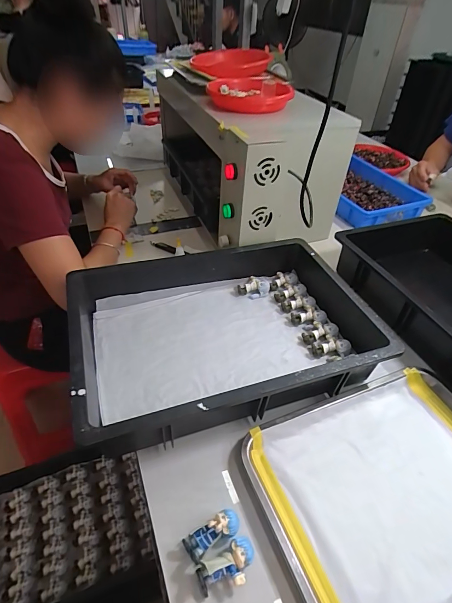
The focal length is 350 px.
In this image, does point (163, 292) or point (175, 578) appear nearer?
point (175, 578)

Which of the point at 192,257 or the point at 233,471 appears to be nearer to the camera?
the point at 233,471

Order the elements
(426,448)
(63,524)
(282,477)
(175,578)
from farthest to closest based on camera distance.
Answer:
(63,524) → (426,448) → (282,477) → (175,578)

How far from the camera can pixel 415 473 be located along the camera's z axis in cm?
45.3

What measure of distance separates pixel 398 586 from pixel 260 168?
23.11 inches

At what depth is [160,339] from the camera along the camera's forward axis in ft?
1.938

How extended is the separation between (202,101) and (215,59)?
1.064 feet

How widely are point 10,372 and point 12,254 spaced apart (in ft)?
1.256

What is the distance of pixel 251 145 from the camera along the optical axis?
560 millimetres

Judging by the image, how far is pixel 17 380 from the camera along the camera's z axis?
3.056 ft

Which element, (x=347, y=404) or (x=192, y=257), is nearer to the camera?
(x=347, y=404)

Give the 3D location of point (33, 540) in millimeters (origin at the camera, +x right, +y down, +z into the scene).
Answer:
(-427, 530, 766)

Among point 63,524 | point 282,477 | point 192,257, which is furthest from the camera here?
point 63,524

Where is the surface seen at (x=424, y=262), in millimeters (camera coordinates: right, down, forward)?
(476, -94, 828)

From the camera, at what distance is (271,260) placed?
0.698m

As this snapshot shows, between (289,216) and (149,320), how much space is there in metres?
0.338

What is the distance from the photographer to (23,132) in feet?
2.391

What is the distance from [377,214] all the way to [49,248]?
0.768 metres

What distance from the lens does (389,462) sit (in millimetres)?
462

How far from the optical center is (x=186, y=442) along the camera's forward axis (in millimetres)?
473

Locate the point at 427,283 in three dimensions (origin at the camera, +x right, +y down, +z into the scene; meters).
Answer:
(0.485, -0.043, 0.831)

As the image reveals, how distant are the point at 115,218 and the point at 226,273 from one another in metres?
0.306

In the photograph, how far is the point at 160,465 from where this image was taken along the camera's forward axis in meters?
0.448
